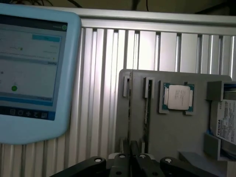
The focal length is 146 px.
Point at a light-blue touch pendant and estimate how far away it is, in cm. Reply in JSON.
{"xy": [33, 69], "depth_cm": 24.0}
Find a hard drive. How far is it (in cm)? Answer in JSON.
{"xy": [227, 122], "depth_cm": 21.5}
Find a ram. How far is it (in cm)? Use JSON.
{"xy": [129, 110], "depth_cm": 26.0}
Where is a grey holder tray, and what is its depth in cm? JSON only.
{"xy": [177, 136], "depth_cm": 26.2}
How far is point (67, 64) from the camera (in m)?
0.238
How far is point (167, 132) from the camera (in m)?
0.262
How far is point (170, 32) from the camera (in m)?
0.273
